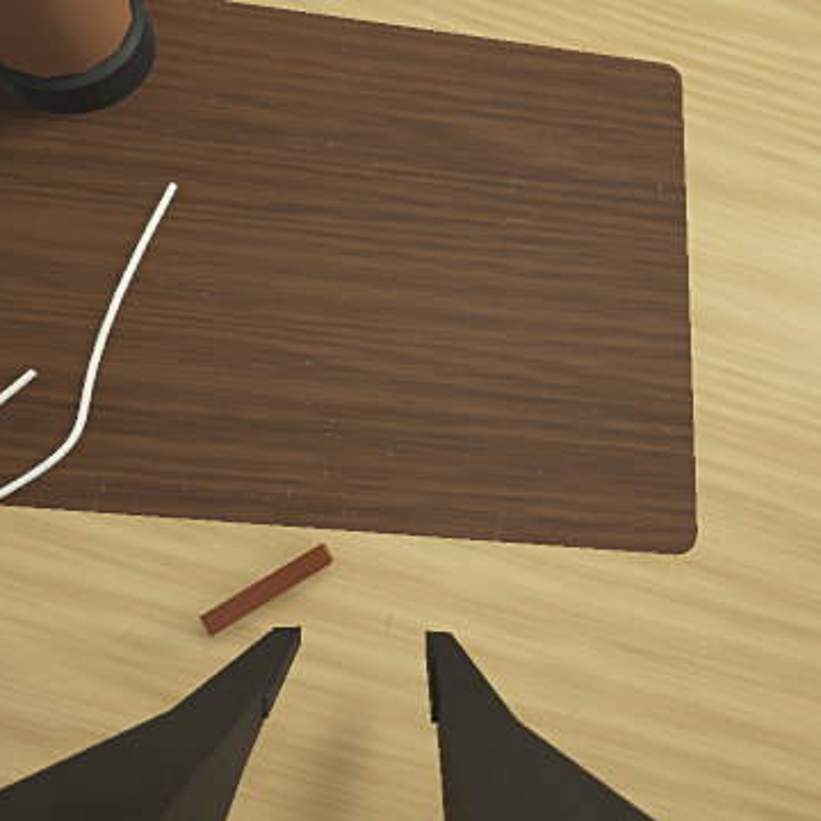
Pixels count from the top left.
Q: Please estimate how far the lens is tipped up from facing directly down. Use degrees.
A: 12°
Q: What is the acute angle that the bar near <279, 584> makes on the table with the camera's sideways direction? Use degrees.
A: 31°
